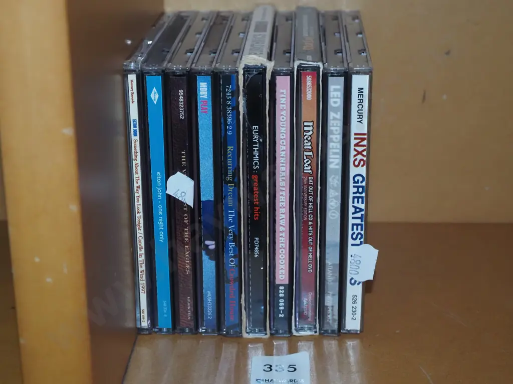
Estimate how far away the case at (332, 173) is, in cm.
49.4
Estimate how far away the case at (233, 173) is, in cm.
49.4
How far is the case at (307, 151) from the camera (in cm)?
49.5
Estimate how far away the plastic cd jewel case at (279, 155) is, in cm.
49.3
